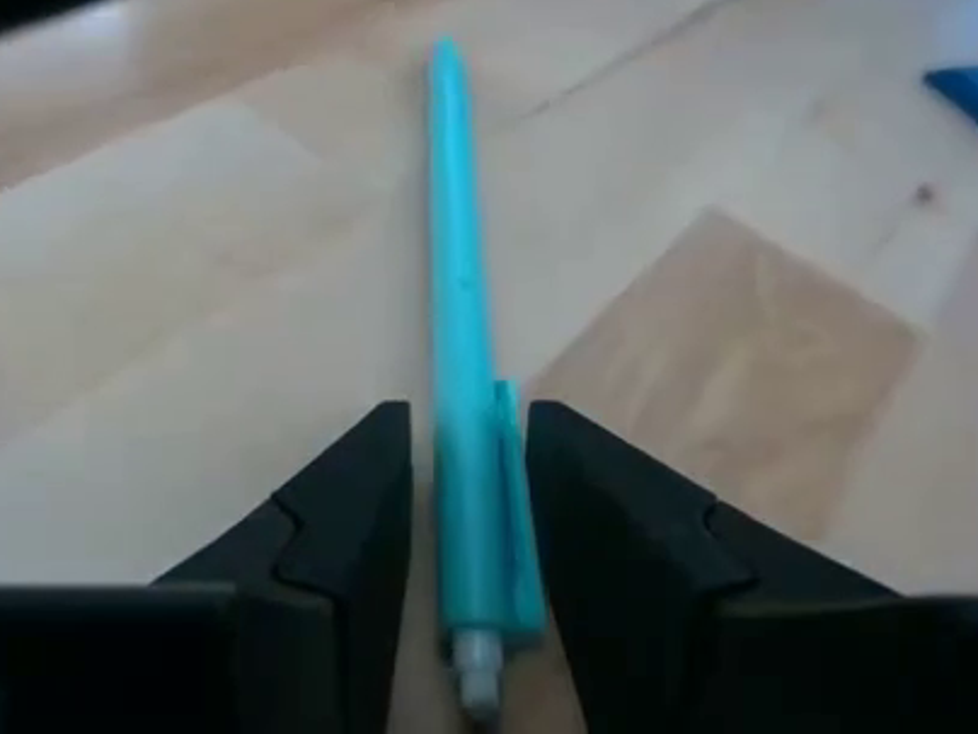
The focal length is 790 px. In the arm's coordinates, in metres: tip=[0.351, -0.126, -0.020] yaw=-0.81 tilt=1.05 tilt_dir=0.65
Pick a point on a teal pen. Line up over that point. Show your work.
Teal pen: at (458, 347)
Going straight down, the gripper lands at: (472, 442)
Gap right in the picture: about -0.003 m
Gap up in the picture: about 0.010 m
Picture right, in the arm's axes = (cos(yaw), sin(yaw)) = (cos(-0.81), sin(-0.81)) = (0.689, -0.724)
Picture up, in the arm's axes = (-sin(yaw), cos(yaw)) = (0.724, 0.689)
Move = gap right * picture right + gap up * picture up = -0.003 * (0.689, -0.724) + 0.010 * (0.724, 0.689) = (0.005, 0.009) m
New position = tip + move = (0.351, -0.126) + (0.005, 0.009) = (0.356, -0.117) m
Distance to move = sqrt(0.005^2 + 0.009^2) = 0.010 m
Lined up already (within 0.02 m)? 0.010 < 0.02, so yes
